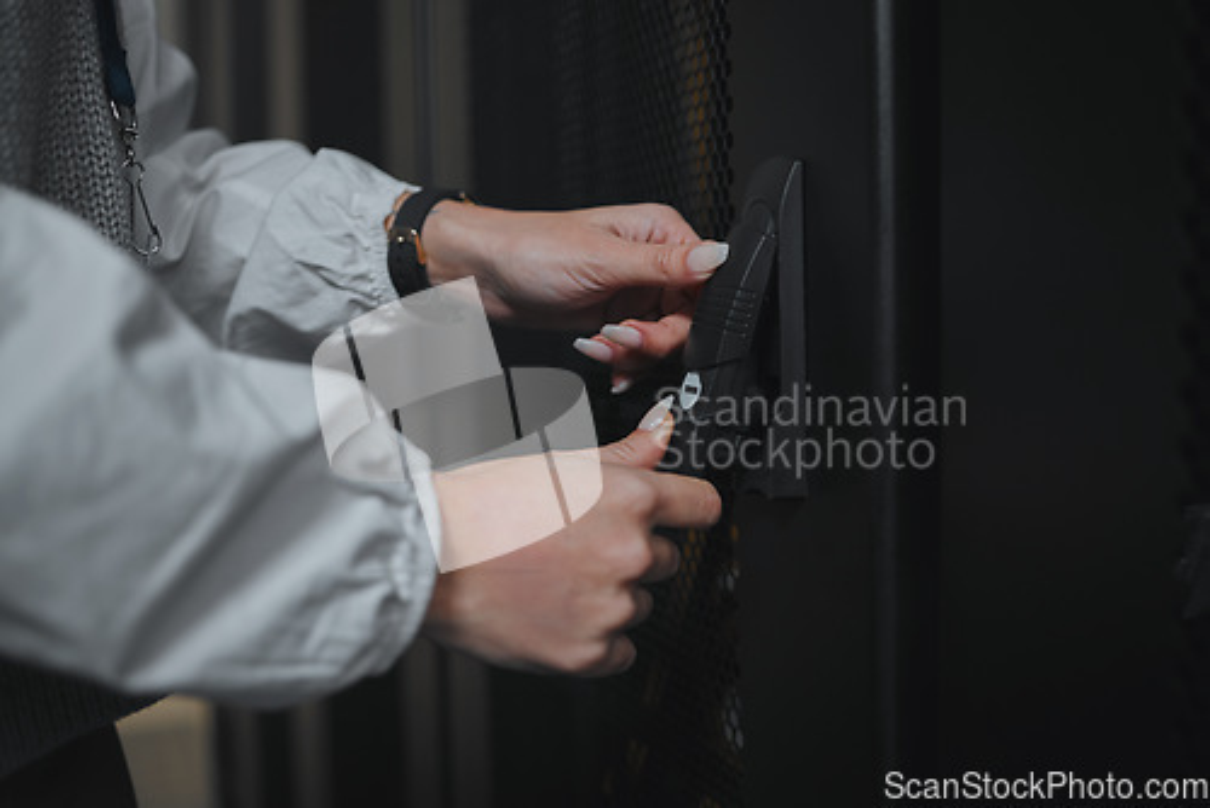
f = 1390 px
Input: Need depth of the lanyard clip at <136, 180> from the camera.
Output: Close to 0.695m.
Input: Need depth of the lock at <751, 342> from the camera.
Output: Close to 0.592m.
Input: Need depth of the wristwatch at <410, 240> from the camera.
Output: Close to 0.777m.
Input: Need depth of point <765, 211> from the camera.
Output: Close to 0.578m.
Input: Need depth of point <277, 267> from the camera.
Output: Close to 0.789m.
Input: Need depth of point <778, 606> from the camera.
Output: Close to 0.595m.
